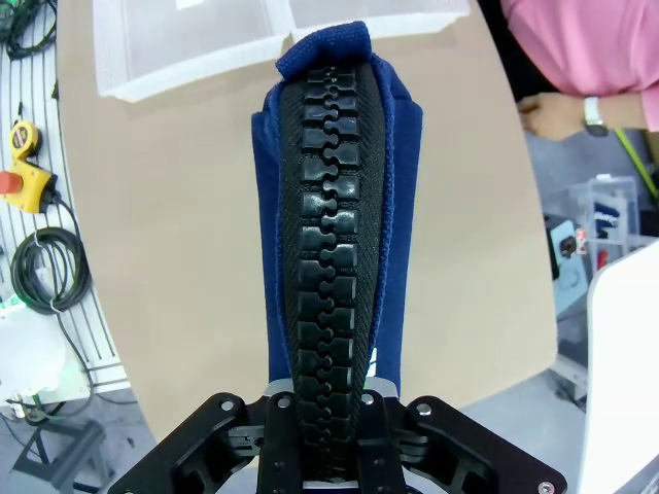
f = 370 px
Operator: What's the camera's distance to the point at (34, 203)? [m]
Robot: 0.468 m
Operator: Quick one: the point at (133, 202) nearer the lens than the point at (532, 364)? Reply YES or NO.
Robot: YES
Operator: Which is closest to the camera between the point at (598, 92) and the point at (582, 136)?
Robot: the point at (598, 92)
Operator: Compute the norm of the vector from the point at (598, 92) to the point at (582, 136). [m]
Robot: 1.258 m
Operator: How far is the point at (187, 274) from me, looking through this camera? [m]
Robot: 0.422 m
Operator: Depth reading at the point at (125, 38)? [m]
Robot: 0.378 m
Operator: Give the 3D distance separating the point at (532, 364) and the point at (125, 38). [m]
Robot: 0.729 m
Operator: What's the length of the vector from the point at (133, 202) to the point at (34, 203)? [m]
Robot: 0.250 m
